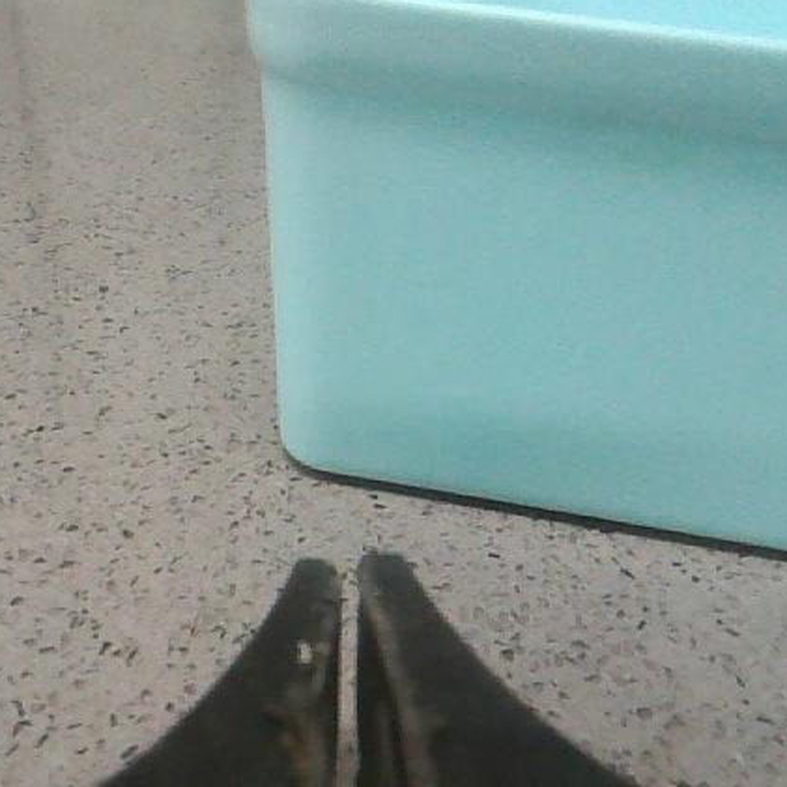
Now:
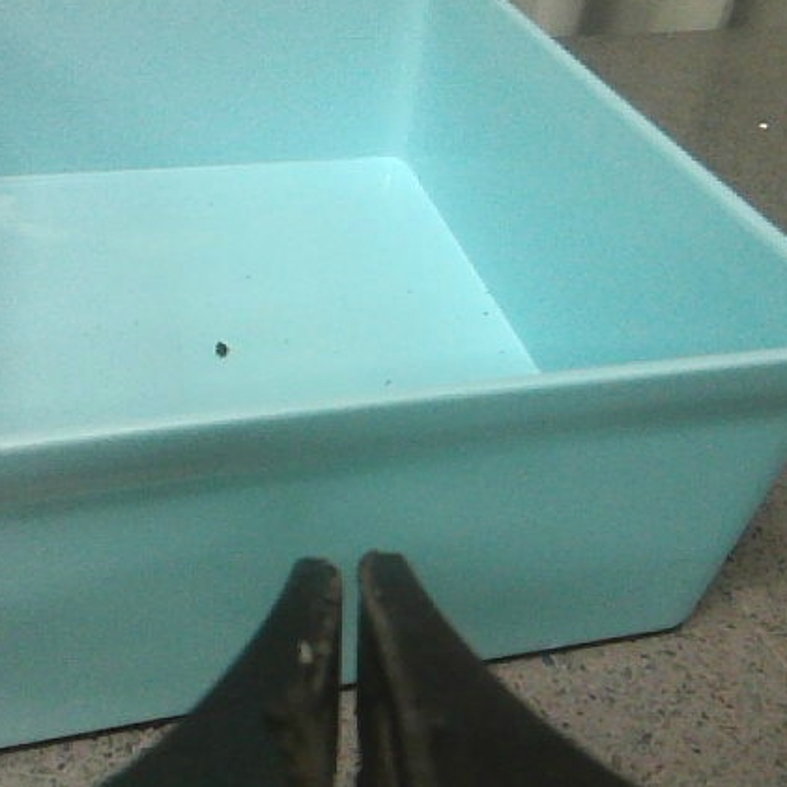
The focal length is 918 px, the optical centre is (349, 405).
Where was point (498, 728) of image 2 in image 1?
on the gripper
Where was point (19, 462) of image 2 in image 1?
[676, 57]
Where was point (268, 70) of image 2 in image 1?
[762, 21]
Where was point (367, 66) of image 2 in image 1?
out of view
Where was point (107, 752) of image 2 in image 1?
[549, 534]
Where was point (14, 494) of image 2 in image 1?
[646, 106]
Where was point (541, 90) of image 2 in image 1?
out of view
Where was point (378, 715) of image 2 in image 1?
on the gripper
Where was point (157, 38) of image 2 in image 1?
out of view
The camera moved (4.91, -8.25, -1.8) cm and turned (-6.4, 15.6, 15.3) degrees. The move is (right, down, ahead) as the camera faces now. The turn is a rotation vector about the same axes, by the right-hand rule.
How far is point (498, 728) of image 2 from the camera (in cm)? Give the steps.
Match in image 1: it moves with the camera, so can't triangulate
Depth by eye ≈ 7.2 cm
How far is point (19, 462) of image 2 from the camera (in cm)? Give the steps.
Match in image 1: (676, 57)
Lens distortion: small
Without the rotation = (676, 57) rotated by (6.4, -15.6, -15.3) degrees = (310, -90)
Disparity in y = -90 - 462 = -552 px
Pixels from centre = -90 - 405 = -495 px
Depth = (focal length * move down - pixels from centre * move ahead) / disparity = (918 * (-8.25) - (-495) * (-1.8)) / (-552) = (-7573.5 - 891) / (-552) = -8464.5 / (-552) = 15.3 cm
